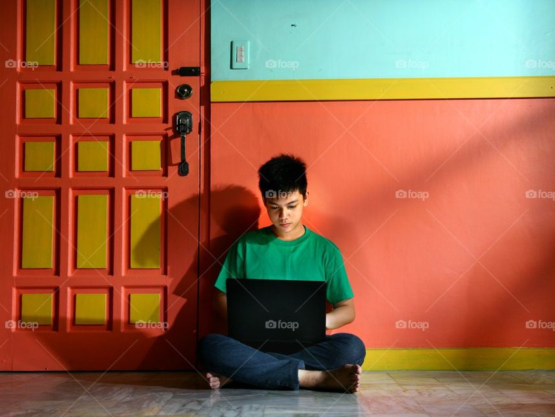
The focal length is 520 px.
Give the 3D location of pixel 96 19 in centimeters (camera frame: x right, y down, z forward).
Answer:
(-91, -95, 263)

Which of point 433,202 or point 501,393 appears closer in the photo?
point 501,393

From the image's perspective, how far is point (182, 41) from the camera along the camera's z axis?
8.59 ft

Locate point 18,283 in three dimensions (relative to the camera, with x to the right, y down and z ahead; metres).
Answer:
(-1.28, 0.37, 2.57)

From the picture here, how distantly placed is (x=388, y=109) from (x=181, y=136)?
3.38 feet

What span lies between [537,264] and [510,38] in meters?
1.12

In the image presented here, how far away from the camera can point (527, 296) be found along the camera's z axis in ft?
8.40

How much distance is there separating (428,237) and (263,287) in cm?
91

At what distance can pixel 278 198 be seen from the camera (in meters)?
2.32

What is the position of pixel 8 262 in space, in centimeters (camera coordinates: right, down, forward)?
(-134, 27, 258)

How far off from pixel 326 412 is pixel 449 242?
115cm

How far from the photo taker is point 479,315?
2553mm

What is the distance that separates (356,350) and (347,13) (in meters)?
1.62

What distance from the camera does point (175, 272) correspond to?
258 cm

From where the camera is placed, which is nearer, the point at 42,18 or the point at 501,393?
the point at 501,393

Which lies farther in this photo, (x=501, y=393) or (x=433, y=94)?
(x=433, y=94)

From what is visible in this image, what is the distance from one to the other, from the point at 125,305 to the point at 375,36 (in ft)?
5.96

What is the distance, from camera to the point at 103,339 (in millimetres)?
2553

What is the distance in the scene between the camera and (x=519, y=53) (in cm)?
260

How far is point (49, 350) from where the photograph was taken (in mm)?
2551

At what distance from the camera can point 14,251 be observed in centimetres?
258
